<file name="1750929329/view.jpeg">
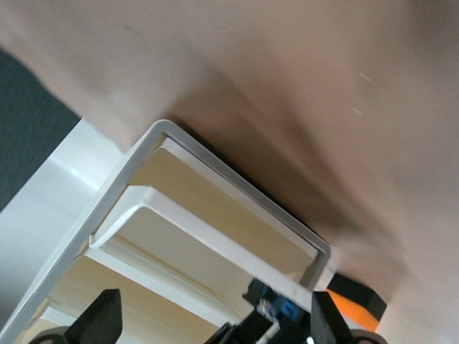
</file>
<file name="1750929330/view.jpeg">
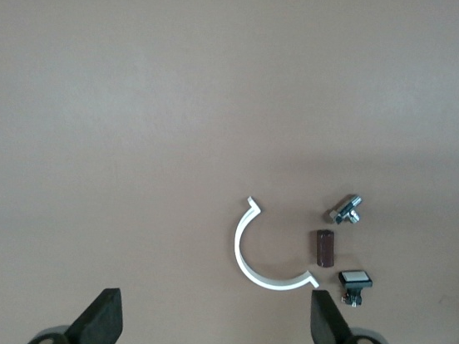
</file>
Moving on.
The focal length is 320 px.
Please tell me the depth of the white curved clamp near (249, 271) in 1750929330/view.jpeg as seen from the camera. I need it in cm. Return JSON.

{"result_cm": 56.4}

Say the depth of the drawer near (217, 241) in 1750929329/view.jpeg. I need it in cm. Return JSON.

{"result_cm": 27.3}

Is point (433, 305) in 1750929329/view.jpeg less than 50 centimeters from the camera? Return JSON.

{"result": true}

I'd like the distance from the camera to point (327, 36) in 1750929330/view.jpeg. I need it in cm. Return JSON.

{"result_cm": 52.5}

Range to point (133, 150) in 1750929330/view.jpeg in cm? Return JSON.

{"result_cm": 55.6}

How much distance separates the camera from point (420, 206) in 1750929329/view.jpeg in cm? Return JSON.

{"result_cm": 21.0}

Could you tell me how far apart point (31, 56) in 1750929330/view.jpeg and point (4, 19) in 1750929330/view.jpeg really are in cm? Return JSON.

{"result_cm": 6.7}

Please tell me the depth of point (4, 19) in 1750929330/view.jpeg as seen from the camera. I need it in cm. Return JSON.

{"result_cm": 53.2}

